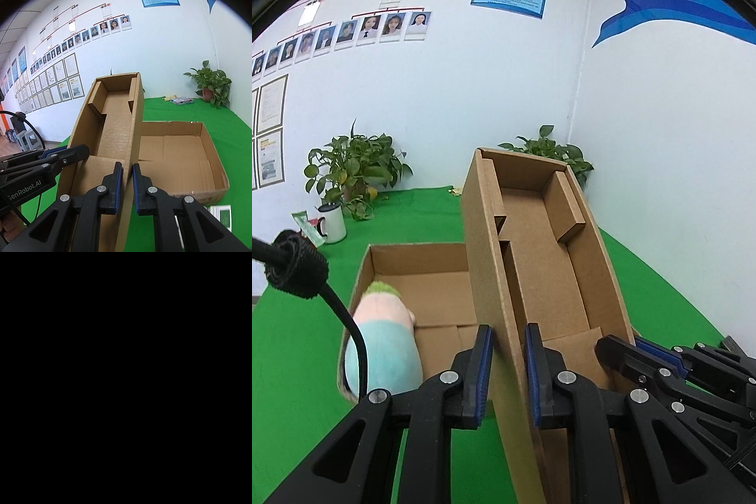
> What's the distance from my viewpoint to the plush toy at (382,337)? Tell me briefly.
Looks like 24.0 cm.
> Let me know the depth of the cardboard lid at (541,248). Tell me briefly.
Approximately 18.5 cm.
> Tell me the distance from the viewpoint to the surface at (644,137). Answer in a sentence.
I'd estimate 72.5 cm.
> Please compute the straight-line distance between the plush toy at (382,337) and the surface at (479,250). Tell me briefly.
Estimated: 18.5 cm.
> Depth ordering question: the surface at (479,250) in front of the surface at (420,80) relative to the camera? Yes or no?
yes
